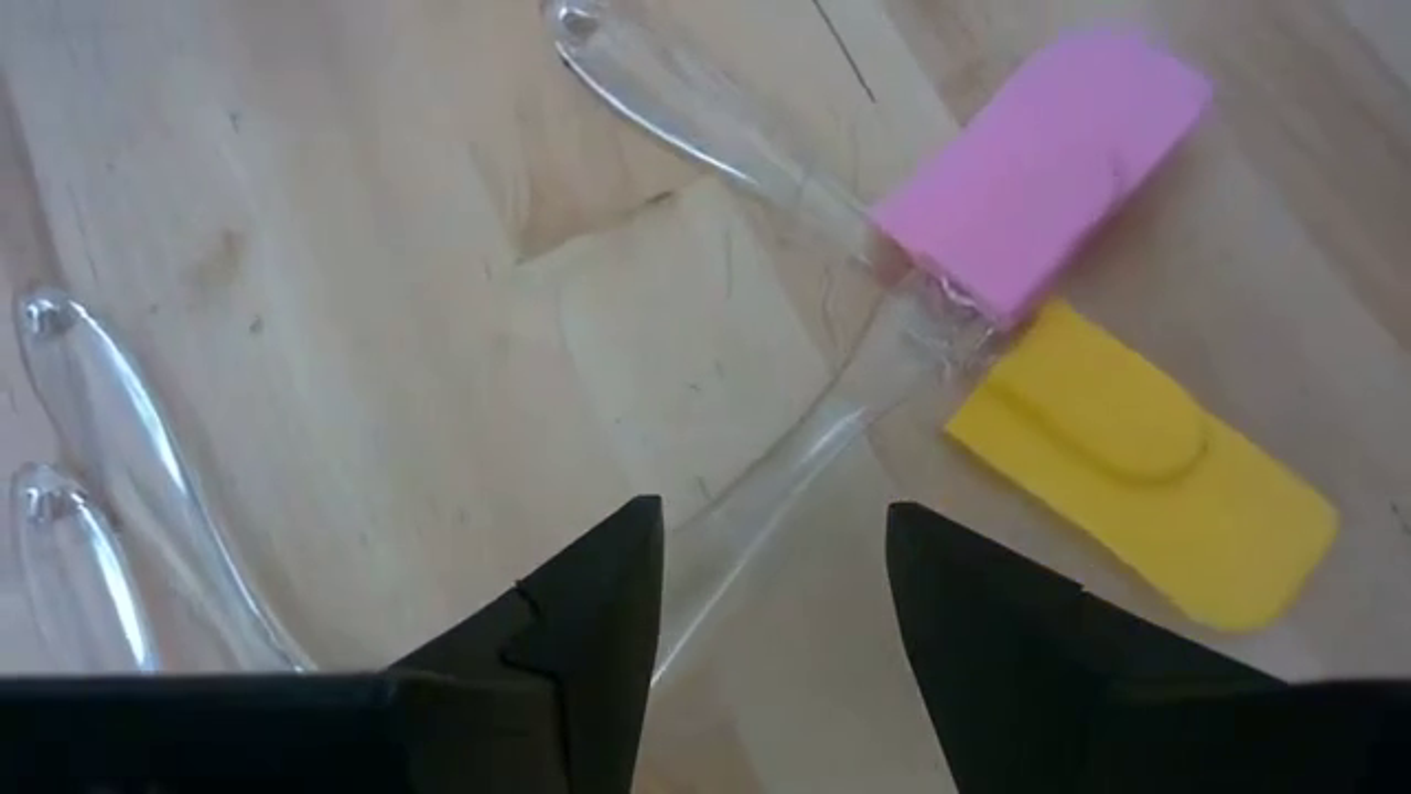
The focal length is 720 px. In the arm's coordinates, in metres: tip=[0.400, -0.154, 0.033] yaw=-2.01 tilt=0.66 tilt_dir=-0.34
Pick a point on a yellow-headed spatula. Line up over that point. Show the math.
Yellow-headed spatula: pixel (1147, 459)
Spot straight below the gripper: (777, 542)
Error right in the picture ≈ 0.064 m
Error up in the picture ≈ 0.012 m
Picture right, in the arm's axes = (cos(yaw), sin(yaw)) = (cos(-2.01), sin(-2.01)) = (-0.425, -0.905)
Picture up, in the arm's axes = (-sin(yaw), cos(yaw)) = (0.905, -0.425)
Move = error right × picture right + error up × picture up = 0.064 × (-0.425, -0.905) + 0.012 × (0.905, -0.425) = (-0.016, -0.063) m
Target = tip + move = (0.400, -0.154) + (-0.016, -0.063) = (0.384, -0.217) m
Distance to move = √((-0.016)² + (-0.063)²) = 0.065 m
Lined up already (within 0.02 m)? 0.065 ≥ 0.02, so no
